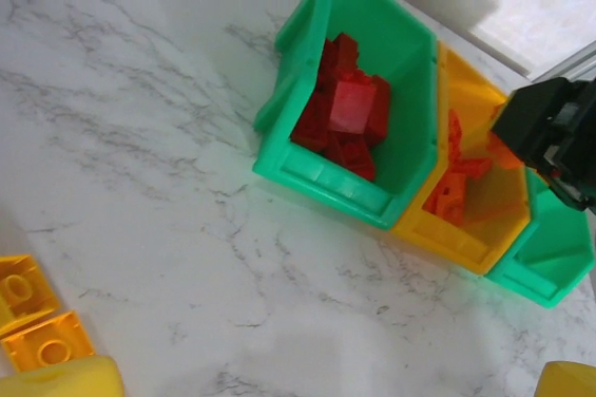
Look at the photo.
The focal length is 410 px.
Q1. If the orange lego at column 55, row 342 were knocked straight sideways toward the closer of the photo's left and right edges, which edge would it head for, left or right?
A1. left

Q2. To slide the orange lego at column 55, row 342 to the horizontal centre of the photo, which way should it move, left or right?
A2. right

